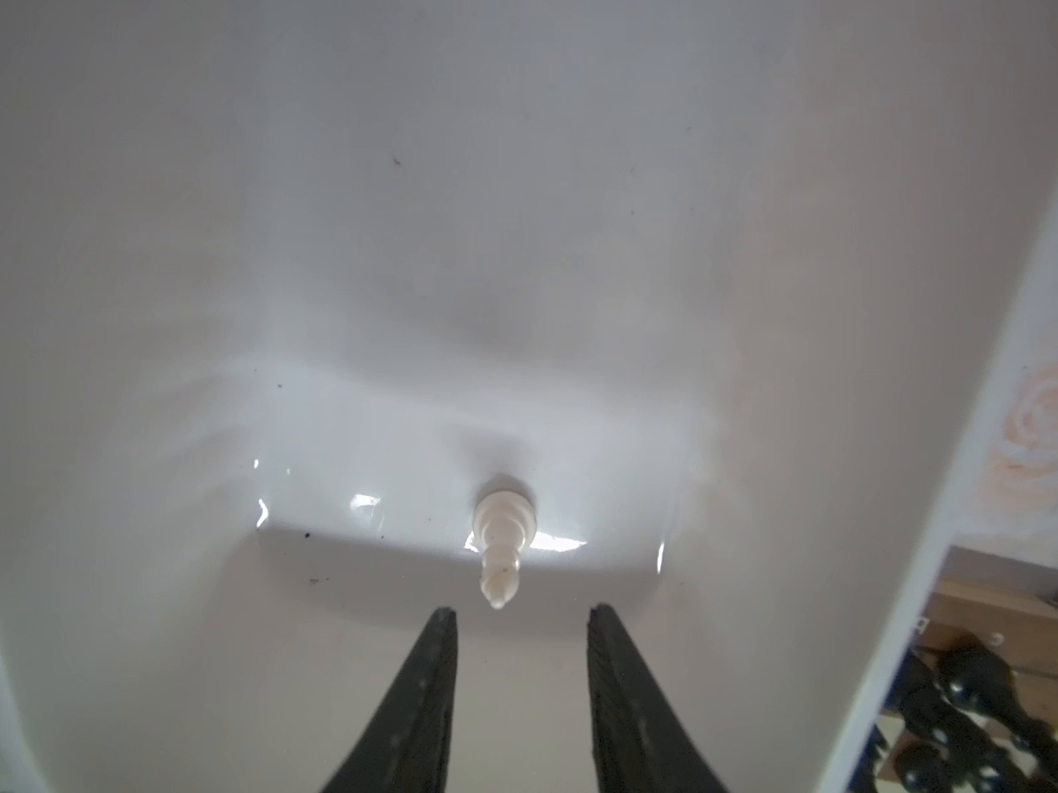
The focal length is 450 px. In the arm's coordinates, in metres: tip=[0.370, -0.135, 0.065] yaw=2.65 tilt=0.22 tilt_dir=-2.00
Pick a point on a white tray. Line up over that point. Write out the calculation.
White tray: at (523, 207)
Where the gripper would land: (522, 566)
Offset right in the picture ≈ 0.000 m
Offset up in the picture ≈ 0.085 m
Picture right, in the arm's axes = (cos(yaw), sin(yaw)) = (cos(2.65), sin(2.65)) = (-0.882, 0.472)
Picture up, in the arm's axes = (-sin(yaw), cos(yaw)) = (-0.472, -0.882)
Move = offset right · picture right + offset up · picture up = 0.000 · (-0.882, 0.472) + 0.085 · (-0.472, -0.882) = (-0.040, -0.075) m
Goal = tip + move = (0.370, -0.135) + (-0.040, -0.075) = (0.330, -0.210) m
Length of the move = √((-0.040)² + (-0.075)²) = 0.085 m
Lined up before the move (within 0.02 m)? 0.085 ≥ 0.02, so no
